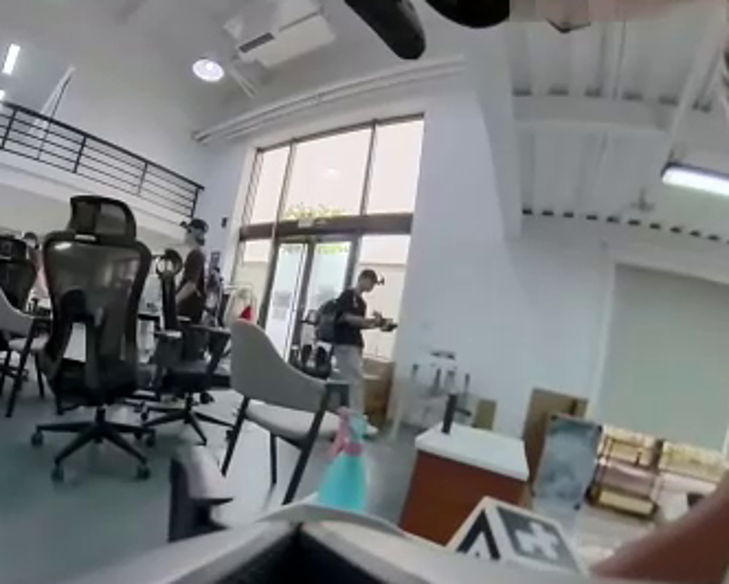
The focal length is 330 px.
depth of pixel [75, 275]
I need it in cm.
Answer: About 103.4 cm
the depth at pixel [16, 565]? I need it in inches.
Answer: About 15.8 in
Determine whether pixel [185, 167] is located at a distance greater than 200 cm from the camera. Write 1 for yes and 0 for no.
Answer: 1
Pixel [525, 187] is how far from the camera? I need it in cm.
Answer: About 335.9 cm
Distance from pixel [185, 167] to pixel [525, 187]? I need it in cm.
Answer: About 595.2 cm
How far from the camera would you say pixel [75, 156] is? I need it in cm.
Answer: About 421.6 cm
